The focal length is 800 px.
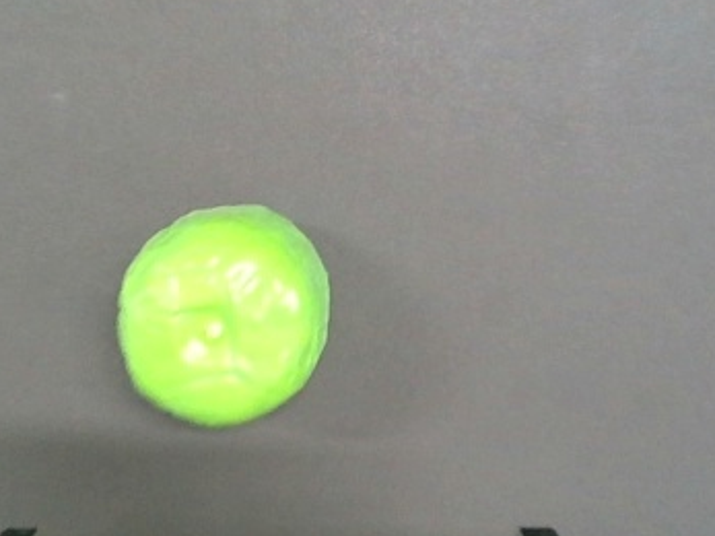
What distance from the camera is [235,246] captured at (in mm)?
246

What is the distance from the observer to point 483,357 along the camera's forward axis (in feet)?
1.051

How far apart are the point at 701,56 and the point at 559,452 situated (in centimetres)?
16.5

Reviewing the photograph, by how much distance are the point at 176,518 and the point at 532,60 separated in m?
0.229

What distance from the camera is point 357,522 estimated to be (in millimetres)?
323

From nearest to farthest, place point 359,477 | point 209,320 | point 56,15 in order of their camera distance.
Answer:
point 209,320 → point 56,15 → point 359,477

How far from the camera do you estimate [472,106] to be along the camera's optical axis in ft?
1.021

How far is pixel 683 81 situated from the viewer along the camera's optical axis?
1.037 feet

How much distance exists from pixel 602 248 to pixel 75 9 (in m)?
0.224

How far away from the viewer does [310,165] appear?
30.9cm

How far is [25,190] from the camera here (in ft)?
0.990

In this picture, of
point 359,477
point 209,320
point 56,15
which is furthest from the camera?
point 359,477

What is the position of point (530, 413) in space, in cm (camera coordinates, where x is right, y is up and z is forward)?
(6.9, -5.8, 32.4)

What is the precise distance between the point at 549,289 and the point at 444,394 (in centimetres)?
5.9

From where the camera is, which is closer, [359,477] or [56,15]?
[56,15]

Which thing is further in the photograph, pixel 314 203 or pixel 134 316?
pixel 314 203

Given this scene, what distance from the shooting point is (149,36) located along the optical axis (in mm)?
300

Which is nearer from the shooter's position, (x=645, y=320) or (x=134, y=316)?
(x=134, y=316)

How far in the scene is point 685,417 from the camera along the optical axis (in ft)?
1.078

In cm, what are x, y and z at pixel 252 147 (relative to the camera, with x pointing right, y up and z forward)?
(-4.1, 4.6, 30.7)

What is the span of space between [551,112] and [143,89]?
0.517 ft

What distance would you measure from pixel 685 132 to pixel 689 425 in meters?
0.118

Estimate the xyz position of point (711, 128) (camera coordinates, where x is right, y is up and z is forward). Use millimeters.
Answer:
(138, 54, 319)
